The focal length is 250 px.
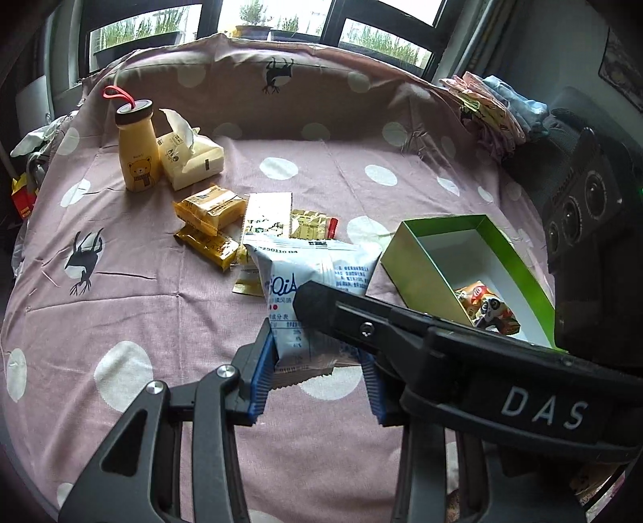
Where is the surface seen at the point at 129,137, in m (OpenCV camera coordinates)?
(-0.270, -0.175, 0.230)

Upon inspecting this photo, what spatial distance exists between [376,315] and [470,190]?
65.5cm

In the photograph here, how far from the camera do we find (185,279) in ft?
0.77

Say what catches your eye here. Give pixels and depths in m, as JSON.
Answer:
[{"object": "dotted sheet", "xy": [121, 314], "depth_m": 0.188}]

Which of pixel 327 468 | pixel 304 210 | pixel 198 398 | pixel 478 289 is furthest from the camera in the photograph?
pixel 304 210

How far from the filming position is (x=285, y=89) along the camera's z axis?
17.55 inches

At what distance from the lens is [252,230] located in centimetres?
25.5

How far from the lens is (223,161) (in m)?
0.34

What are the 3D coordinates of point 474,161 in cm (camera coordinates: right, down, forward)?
(48.6, -32.4, 63.5)

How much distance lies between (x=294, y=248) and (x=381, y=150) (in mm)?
505

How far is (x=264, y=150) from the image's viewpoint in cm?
42.4

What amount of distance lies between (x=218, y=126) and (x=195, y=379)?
49.3cm

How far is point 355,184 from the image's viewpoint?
0.41m

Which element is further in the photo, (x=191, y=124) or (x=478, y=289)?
(x=191, y=124)

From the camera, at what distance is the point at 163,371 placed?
0.564 ft

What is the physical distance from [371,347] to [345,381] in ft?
0.52

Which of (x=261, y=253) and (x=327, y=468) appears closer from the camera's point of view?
(x=261, y=253)

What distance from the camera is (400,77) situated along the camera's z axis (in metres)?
0.51
